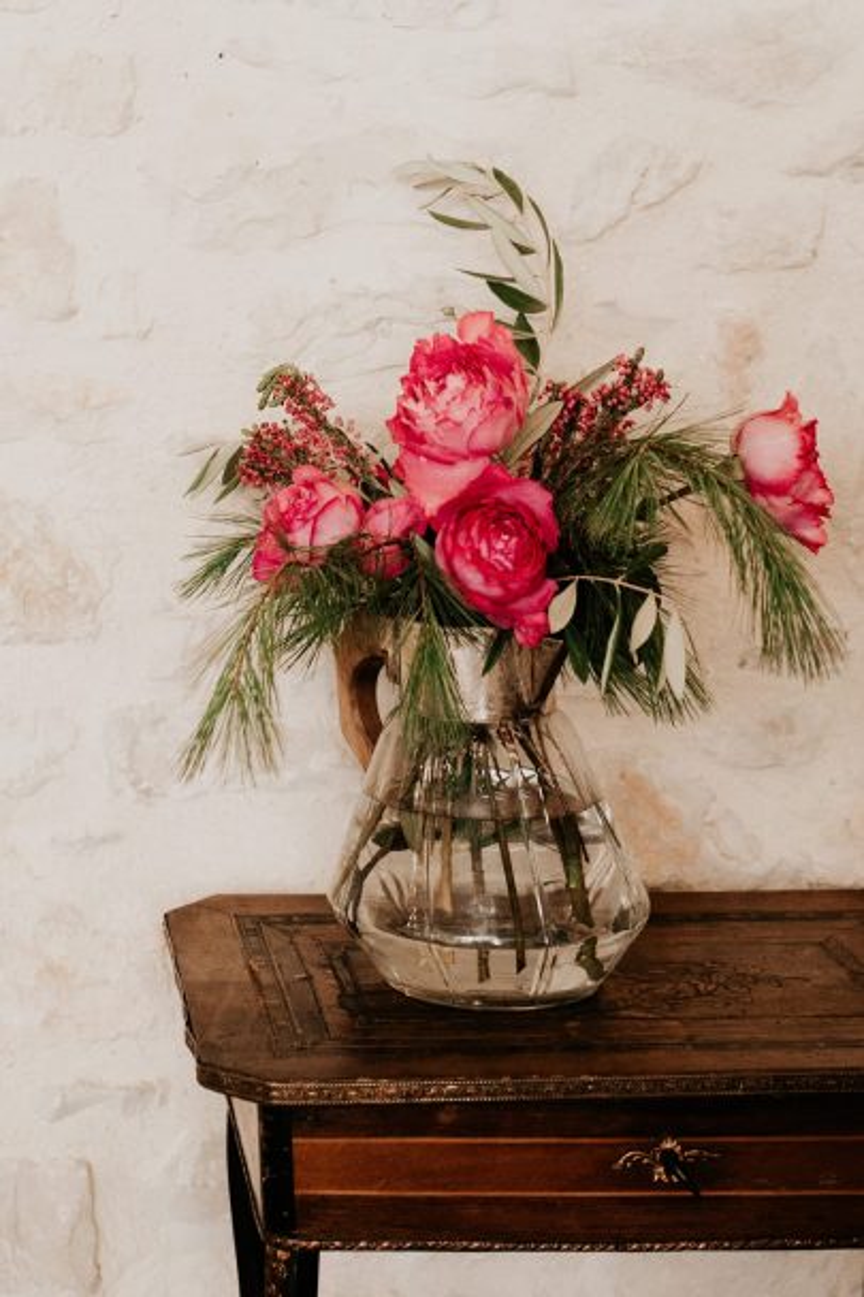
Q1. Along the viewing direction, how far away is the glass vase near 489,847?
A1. 137.1 centimeters

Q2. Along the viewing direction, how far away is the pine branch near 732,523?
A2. 137.2 centimeters

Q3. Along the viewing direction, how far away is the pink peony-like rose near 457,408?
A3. 128.6 centimeters

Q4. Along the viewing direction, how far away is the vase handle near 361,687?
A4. 150.1 centimeters

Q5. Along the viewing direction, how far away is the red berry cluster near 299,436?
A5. 141.5 centimeters

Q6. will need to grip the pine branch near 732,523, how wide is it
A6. 9.9 centimeters

